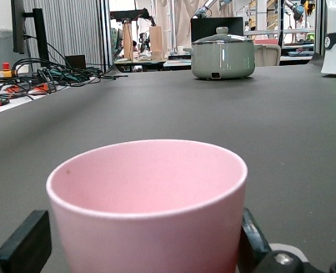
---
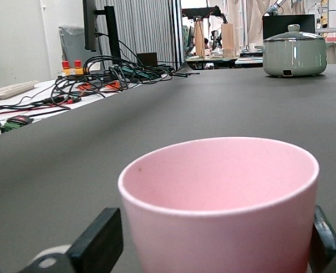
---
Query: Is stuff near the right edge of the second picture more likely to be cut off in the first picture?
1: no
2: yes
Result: 1
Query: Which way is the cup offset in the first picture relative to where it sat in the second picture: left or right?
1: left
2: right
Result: 1
